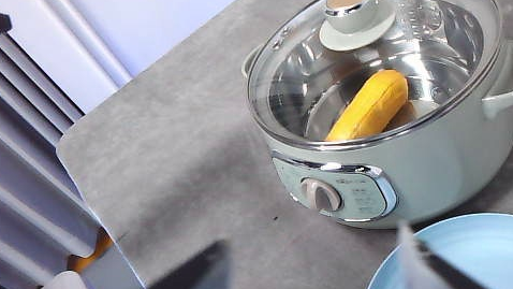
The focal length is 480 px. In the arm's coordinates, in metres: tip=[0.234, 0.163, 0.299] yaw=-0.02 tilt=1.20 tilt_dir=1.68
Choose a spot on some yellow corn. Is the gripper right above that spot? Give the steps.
Yellow corn: pixel (366, 105)
Going straight down, the gripper lands: below the picture
Offset right in the picture ≈ -0.008 m
Offset up in the picture ≈ 0.299 m
Picture right, in the arm's axes = (cos(yaw), sin(yaw)) = (cos(-0.02), sin(-0.02)) = (1.000, -0.020)
Picture up, in the arm's axes = (-sin(yaw), cos(yaw)) = (0.020, 1.000)
Move = offset right × picture right + offset up × picture up = -0.008 × (1.000, -0.020) + 0.299 × (0.020, 1.000) = (-0.002, 0.299) m
New position = tip + move = (0.234, 0.163) + (-0.002, 0.299) = (0.232, 0.462) m
Length of the move = √((-0.002)² + 0.299²) = 0.299 m
Lined up (within 0.02 m)? 0.299 ≥ 0.02, so no
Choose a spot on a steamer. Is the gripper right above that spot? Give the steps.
Steamer: pixel (438, 158)
Going straight down, the gripper lands: below the picture
Offset right in the picture ≈ 0.046 m
Offset up in the picture ≈ 0.199 m
Picture right, in the arm's axes = (cos(yaw), sin(yaw)) = (cos(-0.02), sin(-0.02)) = (1.000, -0.020)
Picture up, in the arm's axes = (-sin(yaw), cos(yaw)) = (0.020, 1.000)
Move = offset right × picture right + offset up × picture up = 0.046 × (1.000, -0.020) + 0.199 × (0.020, 1.000) = (0.050, 0.198) m
New position = tip + move = (0.234, 0.163) + (0.050, 0.198) = (0.284, 0.361) m
Length of the move = √(0.050² + 0.198²) = 0.204 m
Lined up (within 0.02 m)? 0.204 ≥ 0.02, so no
